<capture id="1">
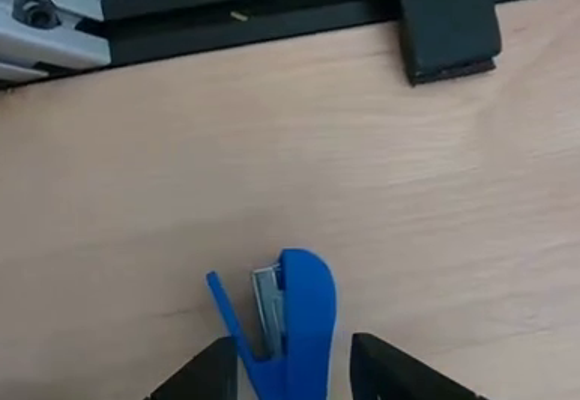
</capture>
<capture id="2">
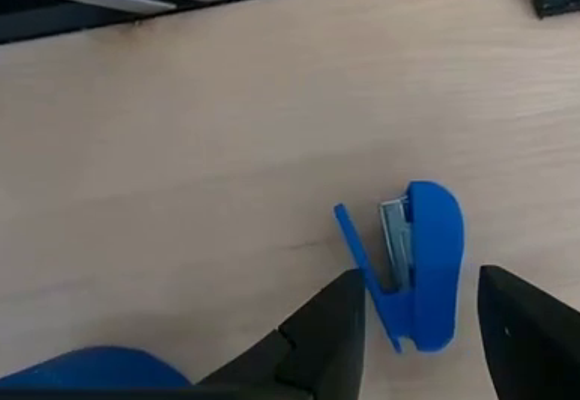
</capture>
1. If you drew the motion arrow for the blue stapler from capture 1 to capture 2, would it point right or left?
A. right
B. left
A
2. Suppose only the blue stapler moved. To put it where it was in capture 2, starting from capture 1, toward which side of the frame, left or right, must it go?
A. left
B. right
B
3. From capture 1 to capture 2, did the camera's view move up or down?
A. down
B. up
A
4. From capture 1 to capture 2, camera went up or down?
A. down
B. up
A
